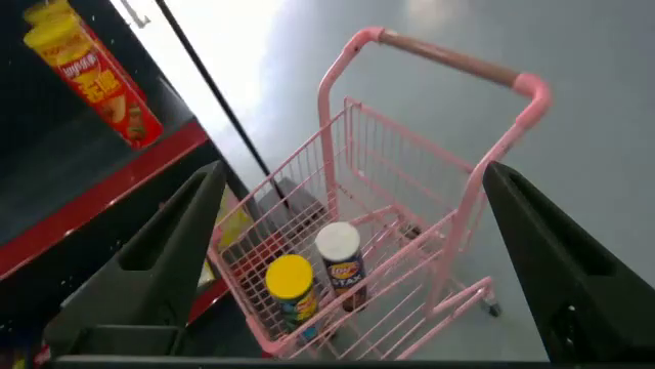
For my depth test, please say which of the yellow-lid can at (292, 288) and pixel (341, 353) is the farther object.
pixel (341, 353)
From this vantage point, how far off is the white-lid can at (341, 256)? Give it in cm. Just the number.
50.8
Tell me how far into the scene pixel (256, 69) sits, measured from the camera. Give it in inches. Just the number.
82.6
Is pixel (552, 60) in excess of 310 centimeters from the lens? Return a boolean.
False
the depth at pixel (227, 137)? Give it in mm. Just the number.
1779
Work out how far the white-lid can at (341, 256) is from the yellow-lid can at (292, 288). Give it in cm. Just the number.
8.6
